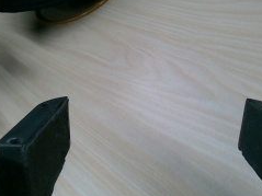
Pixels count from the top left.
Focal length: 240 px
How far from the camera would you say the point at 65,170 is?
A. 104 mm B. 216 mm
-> B. 216 mm
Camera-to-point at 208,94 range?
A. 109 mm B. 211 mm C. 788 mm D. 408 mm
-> B. 211 mm
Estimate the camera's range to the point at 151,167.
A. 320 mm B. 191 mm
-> B. 191 mm
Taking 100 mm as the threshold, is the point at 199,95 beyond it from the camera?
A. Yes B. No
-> A. Yes
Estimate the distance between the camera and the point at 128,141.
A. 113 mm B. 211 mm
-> B. 211 mm
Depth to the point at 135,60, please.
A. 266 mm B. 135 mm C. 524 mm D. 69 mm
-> A. 266 mm
